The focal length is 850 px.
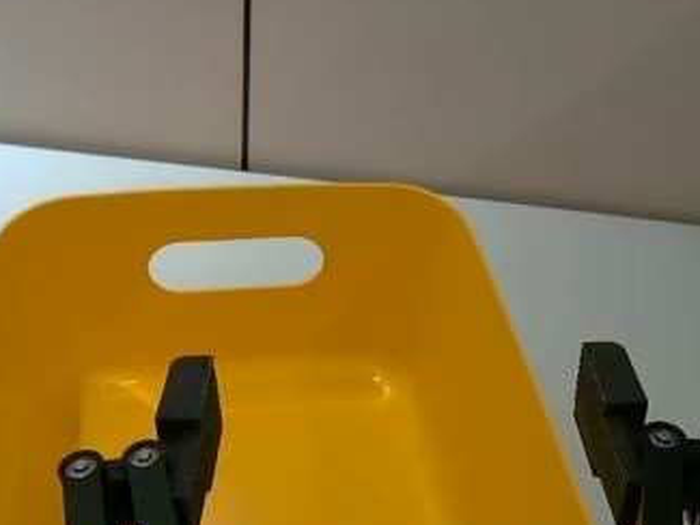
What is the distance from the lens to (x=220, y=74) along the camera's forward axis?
1.686ft

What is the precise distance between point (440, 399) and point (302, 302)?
0.08 m

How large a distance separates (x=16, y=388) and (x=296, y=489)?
136 mm

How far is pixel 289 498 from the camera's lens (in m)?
0.40

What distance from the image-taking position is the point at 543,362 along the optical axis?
47.6cm

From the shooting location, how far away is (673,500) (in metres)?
0.14

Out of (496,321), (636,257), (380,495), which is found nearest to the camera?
(496,321)

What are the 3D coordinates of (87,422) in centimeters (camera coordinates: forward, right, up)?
(40.1, -12.4, -7.6)

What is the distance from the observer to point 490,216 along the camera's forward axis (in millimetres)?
561

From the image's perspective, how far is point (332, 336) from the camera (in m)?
0.44

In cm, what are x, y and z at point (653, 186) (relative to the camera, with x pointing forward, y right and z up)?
(56.7, 20.6, 5.2)

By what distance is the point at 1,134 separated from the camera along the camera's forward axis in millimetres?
553

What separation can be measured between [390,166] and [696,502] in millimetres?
429

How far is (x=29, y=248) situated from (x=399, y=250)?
165 mm

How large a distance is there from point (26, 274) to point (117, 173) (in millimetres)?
206

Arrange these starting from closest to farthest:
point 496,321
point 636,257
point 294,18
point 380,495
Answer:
point 496,321
point 380,495
point 294,18
point 636,257

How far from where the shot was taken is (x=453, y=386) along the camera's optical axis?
38.9cm

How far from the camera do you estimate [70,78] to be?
20.44 inches

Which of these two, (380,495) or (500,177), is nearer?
(380,495)

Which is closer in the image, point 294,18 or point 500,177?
point 294,18

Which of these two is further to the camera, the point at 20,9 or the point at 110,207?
the point at 20,9

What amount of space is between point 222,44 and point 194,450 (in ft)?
1.24

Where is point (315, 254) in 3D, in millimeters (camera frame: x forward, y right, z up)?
(512, -20, 4)
